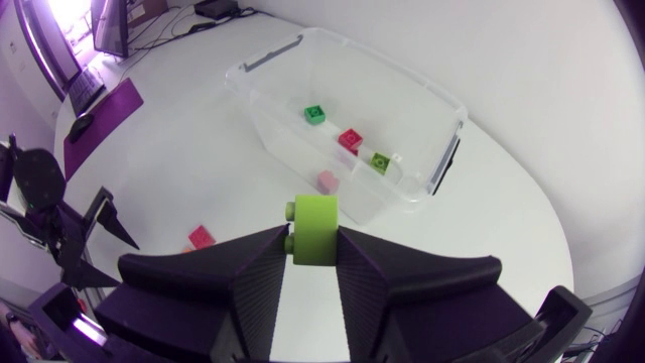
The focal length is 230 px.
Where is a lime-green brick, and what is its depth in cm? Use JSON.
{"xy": [313, 230], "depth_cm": 10.0}
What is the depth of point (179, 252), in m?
0.313
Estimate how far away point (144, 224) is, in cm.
33.0
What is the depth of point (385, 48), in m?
0.554
